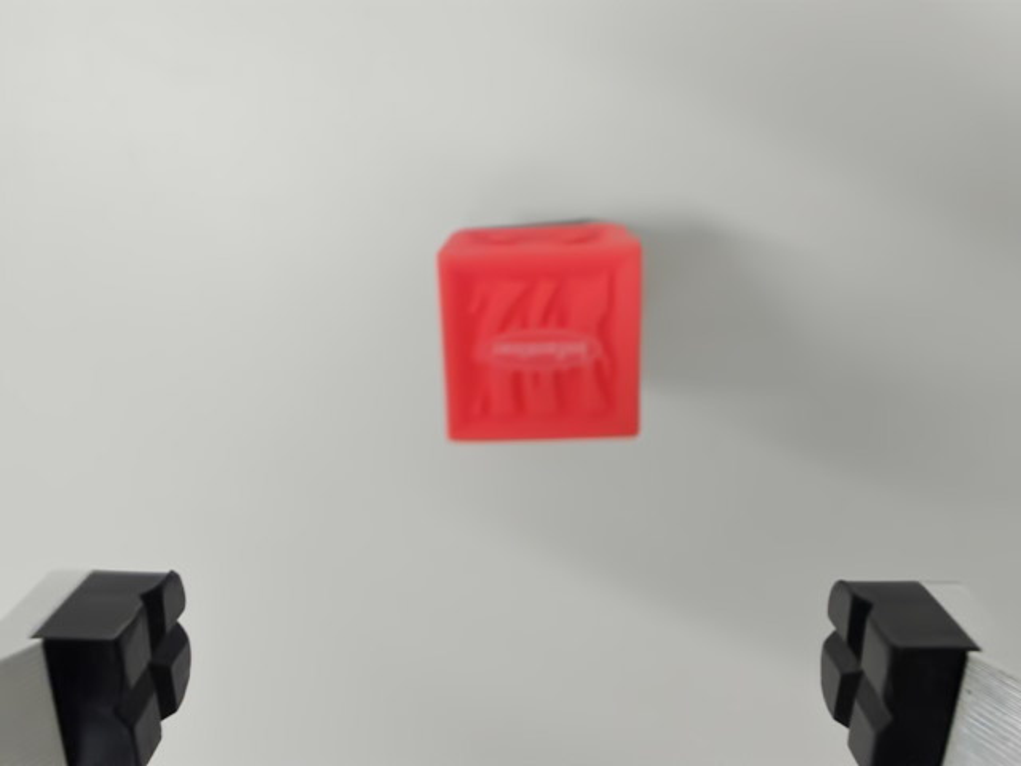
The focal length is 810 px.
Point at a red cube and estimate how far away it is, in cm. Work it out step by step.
Location: (540, 299)
Edge pixels: (444, 334), (639, 328)
Apparent size = √((639 − 444)² + (334 − 328)²) = 195 px
Real size ≈ 5.3 cm
Depth = focal length × real size ÷ apparent size = 810 × 5.3 ÷ 195 = 22.0 cm
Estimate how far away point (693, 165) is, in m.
0.31
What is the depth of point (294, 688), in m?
0.38
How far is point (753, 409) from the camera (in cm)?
33.6
